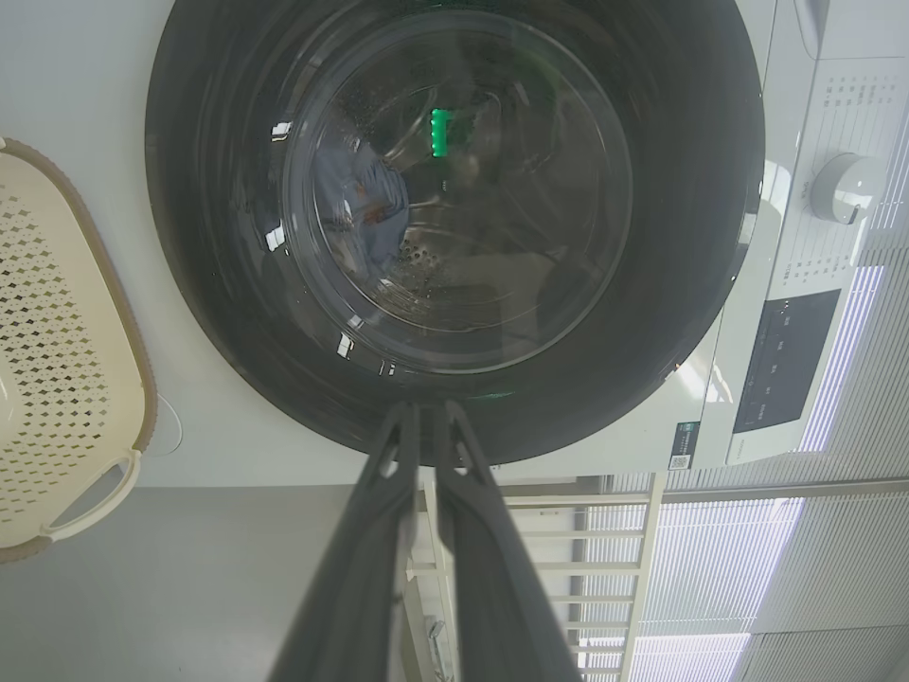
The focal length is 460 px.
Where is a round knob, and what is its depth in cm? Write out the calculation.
Location: (848, 186)
Endpoints: (836, 222), (859, 155)
Span in pixels = √((859 - 836)² + (222 - 155)²) = 71 px
Actual span ≈ 5.3 cm
Distance = focal length · actual span / span in pixels = 460 · 5.3 / 71 = 34.3 cm
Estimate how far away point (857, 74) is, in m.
0.332
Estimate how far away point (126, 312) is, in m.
0.449
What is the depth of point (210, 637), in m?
0.769
